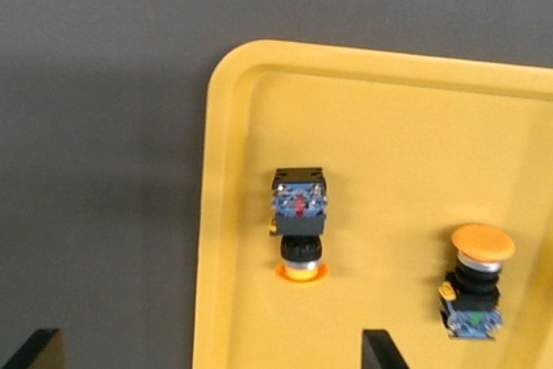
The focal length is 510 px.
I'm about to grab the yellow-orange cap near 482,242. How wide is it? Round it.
Maybe 4 cm.
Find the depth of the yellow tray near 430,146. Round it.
Approximately 34 cm.
